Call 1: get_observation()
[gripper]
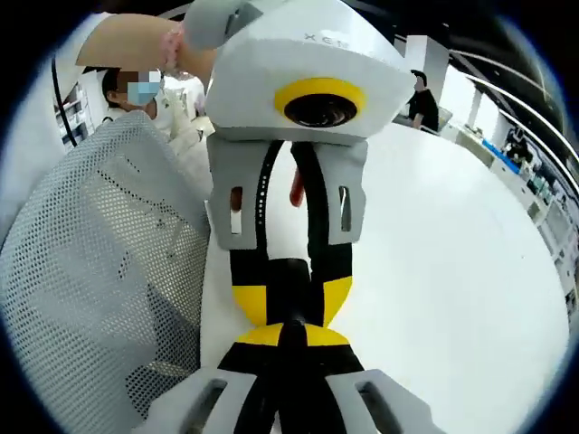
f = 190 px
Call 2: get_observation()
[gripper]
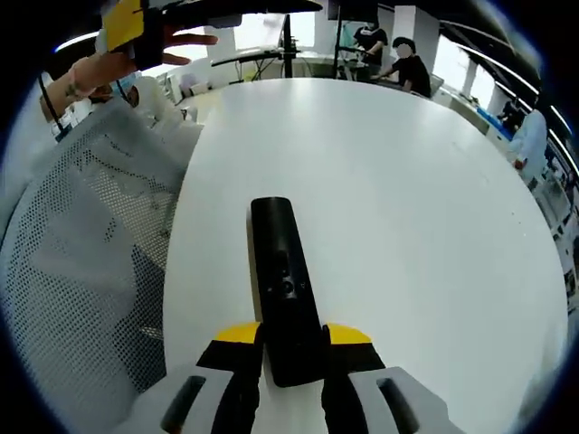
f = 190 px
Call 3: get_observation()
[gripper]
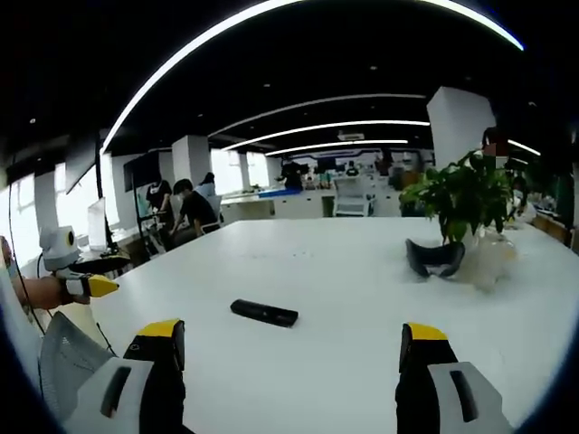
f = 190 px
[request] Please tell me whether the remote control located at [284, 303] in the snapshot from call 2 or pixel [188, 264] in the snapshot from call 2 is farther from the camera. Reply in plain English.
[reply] Pixel [188, 264] in the snapshot from call 2 is the farther one.
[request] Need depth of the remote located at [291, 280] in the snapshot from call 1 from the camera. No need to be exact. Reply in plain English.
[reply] The remote located at [291, 280] in the snapshot from call 1 sits about 142 millimeters away.
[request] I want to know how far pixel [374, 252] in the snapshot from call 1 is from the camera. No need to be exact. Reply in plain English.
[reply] The camera is 184 millimeters from pixel [374, 252] in the snapshot from call 1.
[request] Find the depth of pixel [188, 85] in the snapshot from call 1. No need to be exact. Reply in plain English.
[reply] Roughly 2169 millimeters from the viewpoint.
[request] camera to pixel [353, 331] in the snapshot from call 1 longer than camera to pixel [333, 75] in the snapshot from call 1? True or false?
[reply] True.
